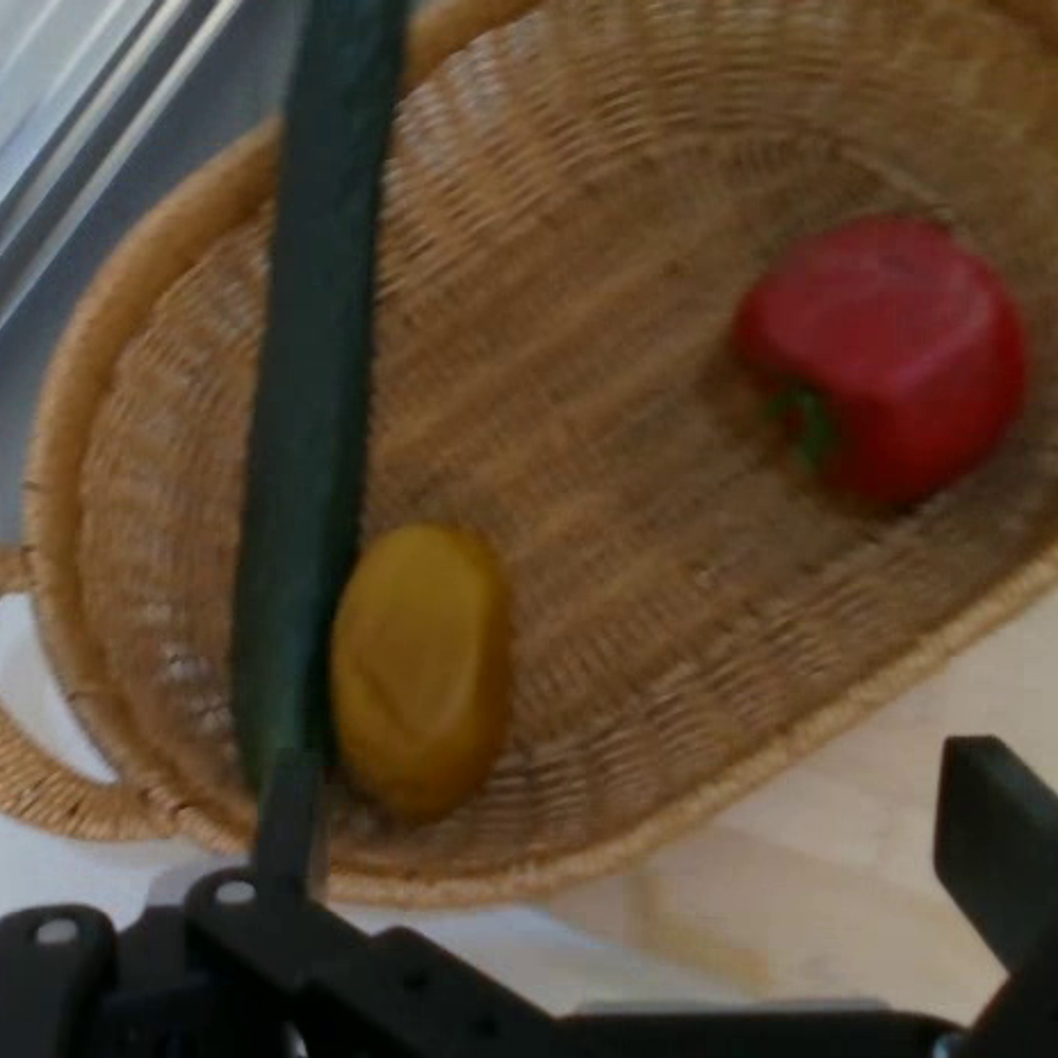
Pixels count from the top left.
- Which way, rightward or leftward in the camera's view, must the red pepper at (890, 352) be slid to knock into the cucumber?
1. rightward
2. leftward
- 2
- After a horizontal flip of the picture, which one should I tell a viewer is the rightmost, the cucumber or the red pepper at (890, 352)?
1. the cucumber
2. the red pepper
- 1
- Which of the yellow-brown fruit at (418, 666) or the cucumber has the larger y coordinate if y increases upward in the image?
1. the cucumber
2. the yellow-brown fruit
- 1
